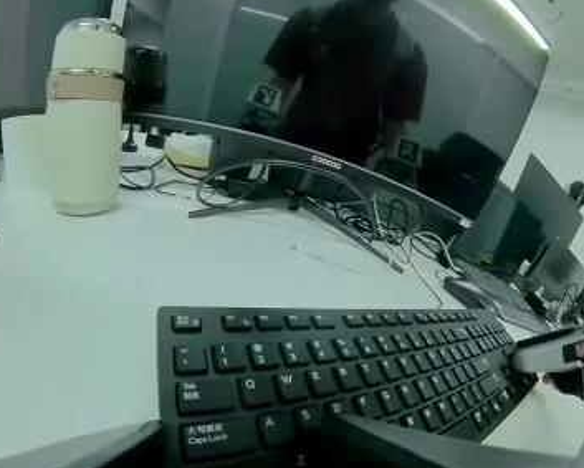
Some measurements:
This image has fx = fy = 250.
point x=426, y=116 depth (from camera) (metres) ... 0.36
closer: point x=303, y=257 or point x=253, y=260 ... point x=253, y=260
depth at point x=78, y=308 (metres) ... 0.13
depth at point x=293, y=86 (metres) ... 0.32
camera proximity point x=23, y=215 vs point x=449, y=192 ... point x=23, y=215
